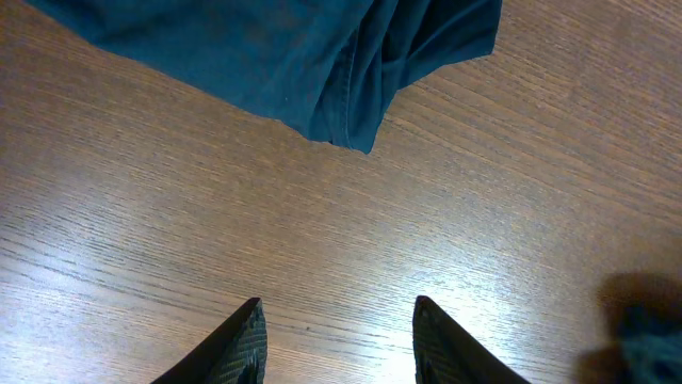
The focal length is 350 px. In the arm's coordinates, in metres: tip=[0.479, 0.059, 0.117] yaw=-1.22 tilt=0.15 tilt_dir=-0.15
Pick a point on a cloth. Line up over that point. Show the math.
Cloth: pixel (306, 60)
Where the gripper would land: (326, 182)
Offset right in the image ≈ -0.010 m
Offset up in the image ≈ 0.069 m
Image right, in the arm's axes = (cos(yaw), sin(yaw)) = (cos(-1.22), sin(-1.22)) = (0.344, -0.939)
Image up, in the arm's axes = (-sin(yaw), cos(yaw)) = (0.939, 0.344)
Move = offset right × image right + offset up × image up = -0.010 × (0.344, -0.939) + 0.069 × (0.939, 0.344) = (0.061, 0.033) m
Target = tip + move = (0.479, 0.059) + (0.061, 0.033) = (0.540, 0.092) m
Length of the move = √(0.061² + 0.033²) = 0.069 m
Already lined up (within 0.02 m)? 0.069 ≥ 0.02, so no
